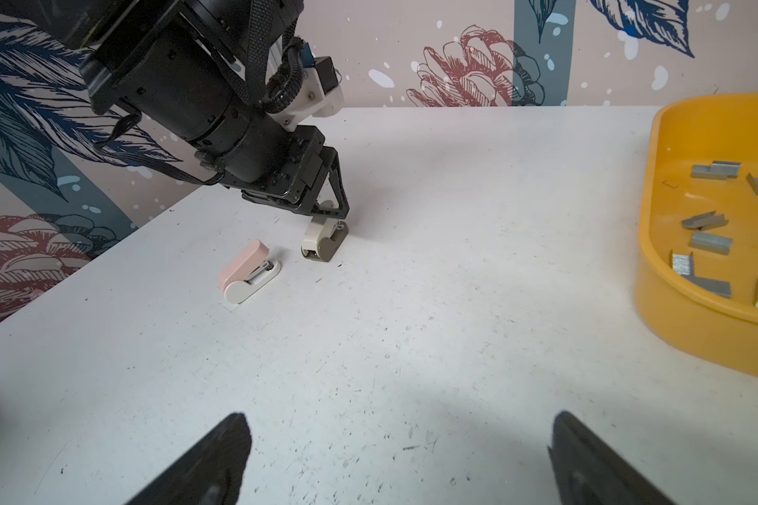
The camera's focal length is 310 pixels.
What's the left-right separation from the fingertips to the pink mini stapler?
0.16 m to the left
Work out whether, in its camera frame, the gripper shifts up or down to point straight at the yellow tray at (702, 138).
Up
Sideways, where's the yellow tray compared to the fingertips?
0.30 m to the right
Along the gripper's pointing direction, how far is the fingertip plane from the pink mini stapler?
0.24 m
Still short of the yellow tray after the jaws advance 0.6 m straight ahead?
Nope
